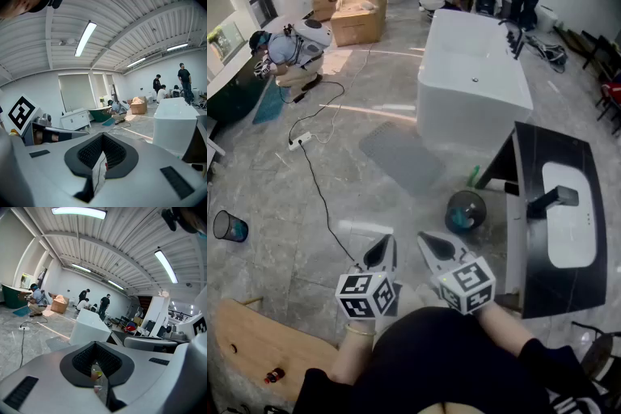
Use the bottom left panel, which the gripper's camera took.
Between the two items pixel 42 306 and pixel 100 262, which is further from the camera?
pixel 100 262

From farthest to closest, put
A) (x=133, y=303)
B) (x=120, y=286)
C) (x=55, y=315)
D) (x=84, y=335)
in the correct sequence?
(x=133, y=303) > (x=120, y=286) > (x=55, y=315) > (x=84, y=335)

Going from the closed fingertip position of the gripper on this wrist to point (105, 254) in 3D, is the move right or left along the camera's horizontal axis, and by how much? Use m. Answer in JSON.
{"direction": "right", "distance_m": 0.155}

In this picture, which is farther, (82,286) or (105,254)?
(82,286)

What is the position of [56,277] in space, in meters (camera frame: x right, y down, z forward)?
(-3.350, -2.490, 3.349)

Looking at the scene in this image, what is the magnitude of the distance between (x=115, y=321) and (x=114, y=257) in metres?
4.130

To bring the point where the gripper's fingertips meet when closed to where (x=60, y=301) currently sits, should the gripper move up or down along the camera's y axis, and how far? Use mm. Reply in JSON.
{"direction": "up", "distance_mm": 428}

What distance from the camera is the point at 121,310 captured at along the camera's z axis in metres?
5.608

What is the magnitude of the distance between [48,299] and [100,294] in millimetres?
3917

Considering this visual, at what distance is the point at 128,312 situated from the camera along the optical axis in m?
5.702

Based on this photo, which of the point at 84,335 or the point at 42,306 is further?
the point at 42,306

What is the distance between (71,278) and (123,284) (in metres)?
3.930

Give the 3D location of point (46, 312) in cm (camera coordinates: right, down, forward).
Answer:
(-201.9, 9.4, 164.5)

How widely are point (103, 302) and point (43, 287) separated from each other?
397.3cm

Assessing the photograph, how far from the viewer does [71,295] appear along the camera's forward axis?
4.362m

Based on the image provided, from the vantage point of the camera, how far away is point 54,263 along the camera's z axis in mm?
2513

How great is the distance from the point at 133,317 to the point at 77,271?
515.7 cm

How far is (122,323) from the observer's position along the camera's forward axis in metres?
4.074

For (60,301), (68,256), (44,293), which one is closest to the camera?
(44,293)

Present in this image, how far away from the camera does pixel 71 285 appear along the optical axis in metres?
4.201

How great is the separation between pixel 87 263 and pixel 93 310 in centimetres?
268.0

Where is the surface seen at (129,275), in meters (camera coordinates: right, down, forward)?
(1.345, -1.765, 2.830)

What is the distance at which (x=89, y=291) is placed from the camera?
12.363 feet

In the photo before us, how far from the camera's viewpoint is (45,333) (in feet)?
3.058

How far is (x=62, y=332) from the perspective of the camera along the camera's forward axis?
1.270m

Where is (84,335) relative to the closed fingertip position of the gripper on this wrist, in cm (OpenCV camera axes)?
(-36.2, 43.1, 98.3)

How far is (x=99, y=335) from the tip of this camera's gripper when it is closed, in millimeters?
1162
